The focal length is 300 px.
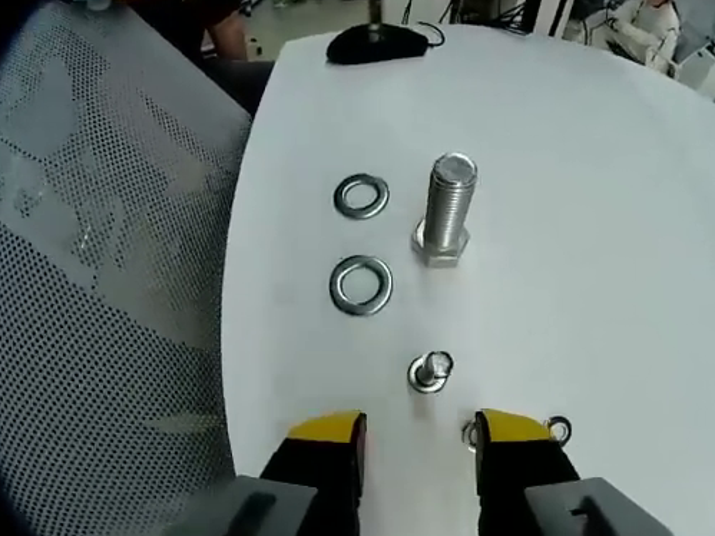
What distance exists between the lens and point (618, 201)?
170 mm

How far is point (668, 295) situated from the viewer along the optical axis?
13.3 cm

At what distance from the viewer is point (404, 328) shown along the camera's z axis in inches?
6.16

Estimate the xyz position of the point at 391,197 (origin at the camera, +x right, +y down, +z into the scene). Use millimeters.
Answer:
(22, -46, 192)

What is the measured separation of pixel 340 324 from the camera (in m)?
0.163

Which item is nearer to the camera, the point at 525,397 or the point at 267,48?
the point at 525,397

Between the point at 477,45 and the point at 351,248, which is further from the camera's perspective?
the point at 477,45

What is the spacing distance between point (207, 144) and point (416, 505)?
0.965 feet

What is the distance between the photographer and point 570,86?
0.237m

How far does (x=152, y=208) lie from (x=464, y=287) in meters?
0.212

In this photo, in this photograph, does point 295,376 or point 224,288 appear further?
point 224,288

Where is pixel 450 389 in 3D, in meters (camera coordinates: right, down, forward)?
(0.046, 0.062, 0.140)

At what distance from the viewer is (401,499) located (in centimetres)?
12.0

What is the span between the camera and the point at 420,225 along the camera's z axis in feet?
0.565

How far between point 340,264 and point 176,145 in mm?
166

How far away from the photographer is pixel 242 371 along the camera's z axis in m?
0.159

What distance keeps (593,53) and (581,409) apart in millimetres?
531

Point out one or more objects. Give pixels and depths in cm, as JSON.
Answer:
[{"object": "white table", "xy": [619, 197], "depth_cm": 17.1}, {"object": "small bolt", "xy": [429, 373], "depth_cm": 13.8}, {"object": "large bolt", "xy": [447, 209], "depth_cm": 12.6}]
